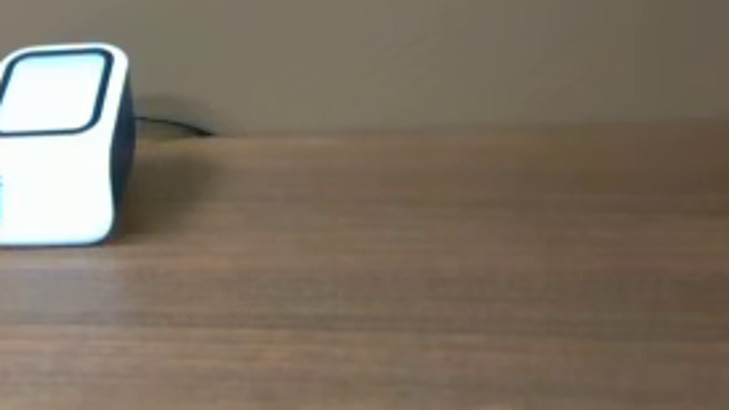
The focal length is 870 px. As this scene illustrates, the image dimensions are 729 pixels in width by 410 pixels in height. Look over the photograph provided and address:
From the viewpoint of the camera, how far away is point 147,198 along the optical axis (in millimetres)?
547

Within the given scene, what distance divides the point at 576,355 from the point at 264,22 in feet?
1.020

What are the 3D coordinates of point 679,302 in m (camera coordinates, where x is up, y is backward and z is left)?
(-0.046, -0.447, -0.151)

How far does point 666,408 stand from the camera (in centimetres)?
38.2

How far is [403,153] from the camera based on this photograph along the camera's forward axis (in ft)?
1.967

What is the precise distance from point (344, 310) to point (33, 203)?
0.191 m

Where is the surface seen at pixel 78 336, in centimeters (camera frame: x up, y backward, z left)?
(-6.6, -42.0, 14.3)

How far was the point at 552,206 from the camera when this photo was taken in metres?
0.530

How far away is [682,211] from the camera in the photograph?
52.5 centimetres

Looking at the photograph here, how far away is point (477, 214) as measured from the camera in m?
0.525

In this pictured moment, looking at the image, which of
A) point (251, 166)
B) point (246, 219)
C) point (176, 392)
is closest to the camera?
point (176, 392)

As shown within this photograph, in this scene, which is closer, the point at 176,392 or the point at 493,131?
the point at 176,392

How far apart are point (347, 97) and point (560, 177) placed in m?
0.157

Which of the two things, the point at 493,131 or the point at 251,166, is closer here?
the point at 251,166

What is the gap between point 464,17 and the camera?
0.593 meters

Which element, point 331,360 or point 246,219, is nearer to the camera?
point 331,360

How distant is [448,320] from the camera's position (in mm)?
433

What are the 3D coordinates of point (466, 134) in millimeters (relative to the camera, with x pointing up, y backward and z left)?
(51, -623, -70)

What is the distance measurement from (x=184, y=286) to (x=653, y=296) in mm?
238

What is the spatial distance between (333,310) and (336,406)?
0.070m

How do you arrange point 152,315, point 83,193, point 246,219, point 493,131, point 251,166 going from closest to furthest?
1. point 152,315
2. point 83,193
3. point 246,219
4. point 251,166
5. point 493,131

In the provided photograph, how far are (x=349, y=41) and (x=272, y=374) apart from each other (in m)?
0.280

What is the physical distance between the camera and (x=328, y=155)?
59.8cm
